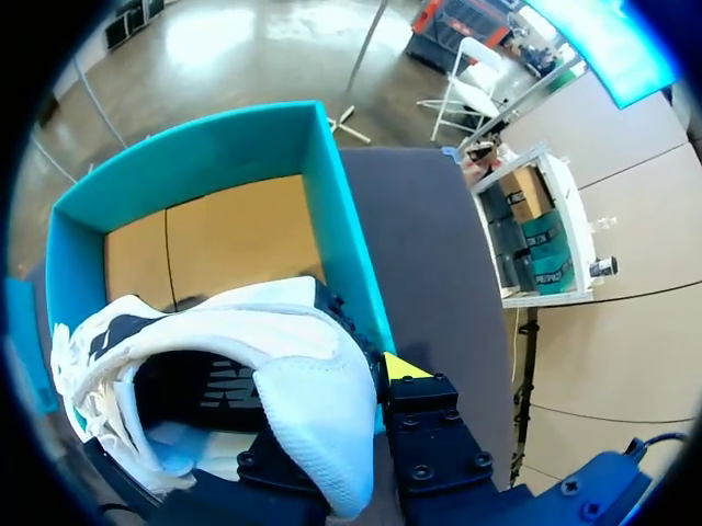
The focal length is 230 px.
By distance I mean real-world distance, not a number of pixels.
(1) Tell me how far it is between the spot at pixel (548, 209) and the spot at pixel (448, 145).
Solution: approx. 0.96m
(2) If I'm looking through this camera, how far away is the spot at pixel (402, 86)?
Solution: approx. 1.55m
(3) Where along the depth axis is the spot at pixel (448, 145), counting from the camera?
Solution: approx. 1.55m
(4) Estimate how far from the lens the spot at pixel (234, 217) is.
Solution: approx. 0.26m
